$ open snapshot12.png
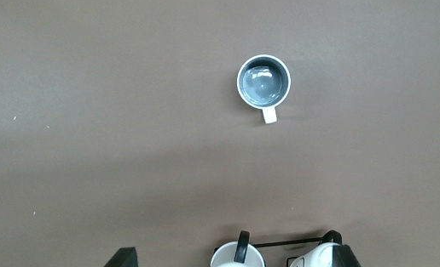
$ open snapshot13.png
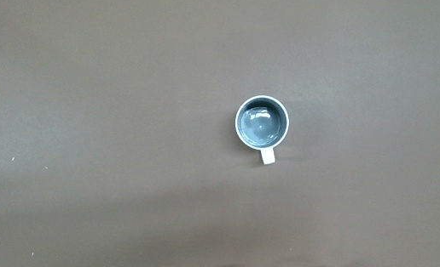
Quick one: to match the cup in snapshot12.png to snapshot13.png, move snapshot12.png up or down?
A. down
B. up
A. down
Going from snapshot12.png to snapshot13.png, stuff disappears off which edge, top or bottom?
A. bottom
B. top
A. bottom
